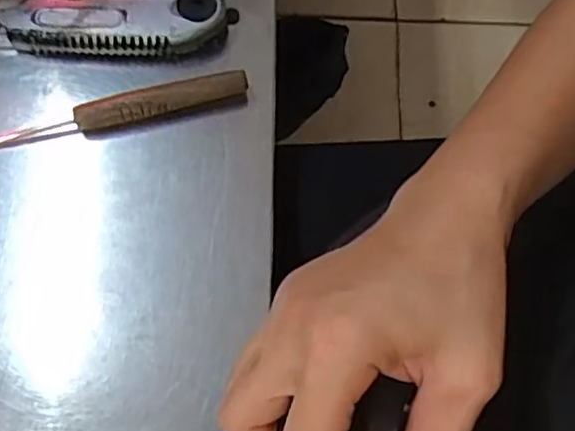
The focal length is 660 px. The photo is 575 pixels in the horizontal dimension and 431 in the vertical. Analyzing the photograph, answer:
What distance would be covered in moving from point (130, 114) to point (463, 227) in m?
0.223

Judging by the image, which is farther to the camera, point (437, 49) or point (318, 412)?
point (437, 49)

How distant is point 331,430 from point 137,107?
24.1cm

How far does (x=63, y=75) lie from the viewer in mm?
407

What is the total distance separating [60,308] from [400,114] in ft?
3.515

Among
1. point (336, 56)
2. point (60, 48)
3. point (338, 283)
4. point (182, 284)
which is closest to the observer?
point (338, 283)

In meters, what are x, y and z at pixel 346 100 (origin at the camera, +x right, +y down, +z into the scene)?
(0.122, -0.234, 1.372)

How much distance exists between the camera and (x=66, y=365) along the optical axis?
34.9 centimetres

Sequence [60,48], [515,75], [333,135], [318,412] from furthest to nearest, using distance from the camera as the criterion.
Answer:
[333,135] > [60,48] > [515,75] > [318,412]

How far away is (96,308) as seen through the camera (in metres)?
0.358

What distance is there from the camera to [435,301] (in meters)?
0.225

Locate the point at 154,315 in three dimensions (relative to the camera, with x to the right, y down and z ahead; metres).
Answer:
(-0.072, 0.055, 0.359)

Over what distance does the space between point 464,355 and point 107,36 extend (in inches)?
11.27

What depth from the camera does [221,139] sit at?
402 mm

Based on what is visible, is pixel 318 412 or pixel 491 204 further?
pixel 491 204

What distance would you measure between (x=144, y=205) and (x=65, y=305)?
7.0 centimetres

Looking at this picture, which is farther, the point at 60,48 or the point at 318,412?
the point at 60,48

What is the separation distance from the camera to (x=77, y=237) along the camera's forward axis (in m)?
0.376

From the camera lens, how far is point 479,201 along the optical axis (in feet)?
0.820

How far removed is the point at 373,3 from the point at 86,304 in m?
1.362

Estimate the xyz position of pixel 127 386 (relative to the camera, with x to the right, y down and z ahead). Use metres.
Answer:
(-0.085, 0.091, 0.347)

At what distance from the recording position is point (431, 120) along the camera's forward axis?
53.07 inches

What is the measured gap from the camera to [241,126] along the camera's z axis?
0.407m
